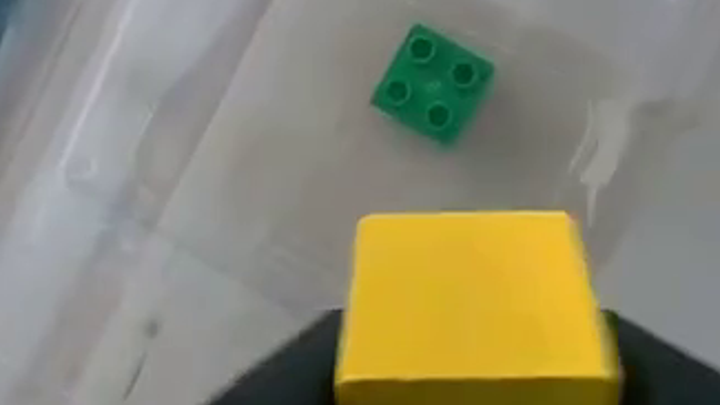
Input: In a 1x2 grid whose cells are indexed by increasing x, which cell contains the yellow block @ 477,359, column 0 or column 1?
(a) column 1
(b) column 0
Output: (a)
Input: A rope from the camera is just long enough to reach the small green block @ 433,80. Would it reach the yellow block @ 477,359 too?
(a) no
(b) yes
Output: (b)
